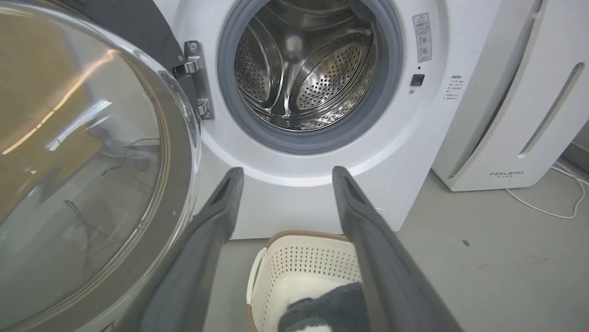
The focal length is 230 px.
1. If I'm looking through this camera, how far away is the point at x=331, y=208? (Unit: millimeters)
595
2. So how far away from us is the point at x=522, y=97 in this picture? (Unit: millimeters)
610
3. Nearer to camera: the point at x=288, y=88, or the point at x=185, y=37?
point at x=185, y=37
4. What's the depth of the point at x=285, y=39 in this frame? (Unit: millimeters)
715
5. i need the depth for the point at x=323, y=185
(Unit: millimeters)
546
